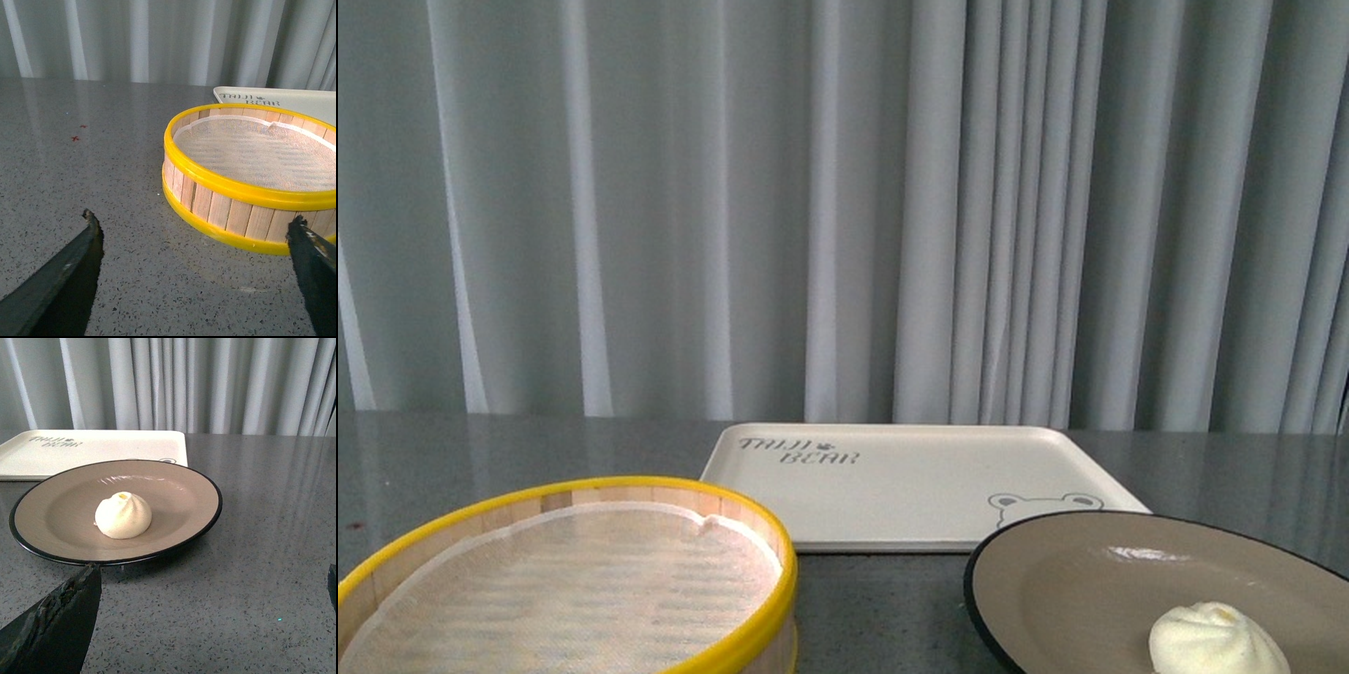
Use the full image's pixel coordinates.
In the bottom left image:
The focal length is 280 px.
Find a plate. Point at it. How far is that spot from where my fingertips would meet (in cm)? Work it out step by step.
Where the fingertips would meet: pixel (208, 572), depth ≈ 10.0 cm
Plate: pixel (179, 496), depth ≈ 35.1 cm
Forward = object depth − fingertip depth = 35.1 − 10.0 = 25.1 cm
Right of the fingertips ≈ -1.7 cm
Down from the fingertips ≈ -3.9 cm
Straight-line distance = √(forward² + right² + down²) = √(25.1² + (-1.7)² + (-3.9)²) = 25.5 cm
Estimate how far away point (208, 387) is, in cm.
69.3
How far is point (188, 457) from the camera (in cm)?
56.9
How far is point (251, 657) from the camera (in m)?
0.203
